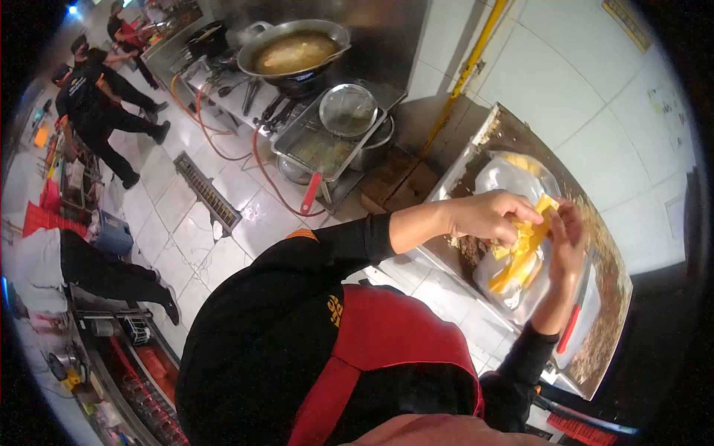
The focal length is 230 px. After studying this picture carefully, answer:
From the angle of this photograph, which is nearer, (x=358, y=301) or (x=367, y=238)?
(x=358, y=301)

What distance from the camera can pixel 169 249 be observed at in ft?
4.493

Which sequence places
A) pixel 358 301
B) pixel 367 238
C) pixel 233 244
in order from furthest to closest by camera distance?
pixel 233 244 > pixel 367 238 > pixel 358 301

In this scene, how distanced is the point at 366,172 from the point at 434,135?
44.4 centimetres

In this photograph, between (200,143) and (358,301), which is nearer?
(358,301)

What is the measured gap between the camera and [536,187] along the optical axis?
0.309m

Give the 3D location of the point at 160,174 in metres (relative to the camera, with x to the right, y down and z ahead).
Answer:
(-1.758, -0.455, 1.521)

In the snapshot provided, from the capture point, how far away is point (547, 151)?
510mm

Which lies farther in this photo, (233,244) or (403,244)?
(233,244)

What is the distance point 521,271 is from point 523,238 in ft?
0.863

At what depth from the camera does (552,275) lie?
0.215 metres

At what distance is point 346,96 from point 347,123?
126 millimetres

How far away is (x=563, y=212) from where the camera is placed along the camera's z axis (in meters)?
0.222

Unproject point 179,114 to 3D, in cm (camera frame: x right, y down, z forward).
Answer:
(-174.4, -110.4, 161.8)

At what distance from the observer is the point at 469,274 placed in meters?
0.428

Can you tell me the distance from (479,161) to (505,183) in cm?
12.0

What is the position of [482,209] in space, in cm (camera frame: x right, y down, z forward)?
(14.1, -1.6, 22.1)

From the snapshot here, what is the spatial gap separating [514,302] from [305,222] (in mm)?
1222

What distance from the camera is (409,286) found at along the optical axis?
4.157 ft

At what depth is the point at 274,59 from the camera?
740 millimetres

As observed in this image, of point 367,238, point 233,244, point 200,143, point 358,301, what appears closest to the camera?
point 358,301

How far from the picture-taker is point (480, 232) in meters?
0.220

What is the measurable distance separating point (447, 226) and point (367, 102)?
28.44 inches
